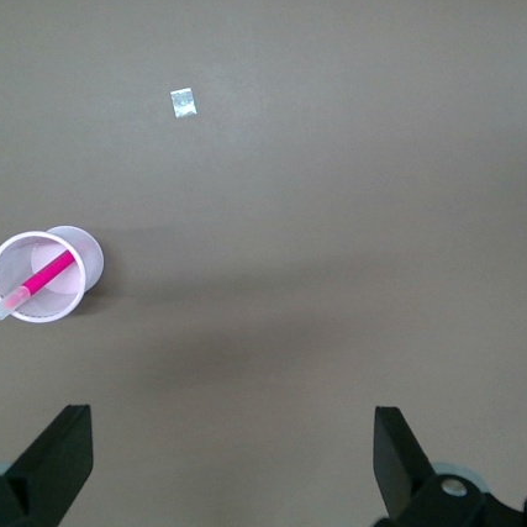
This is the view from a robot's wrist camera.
The small pale scrap at pixel (184, 103): nearer than 0.7 meters to the end effector's fingertips? Write 1 for yes and 0 for no. -> 1
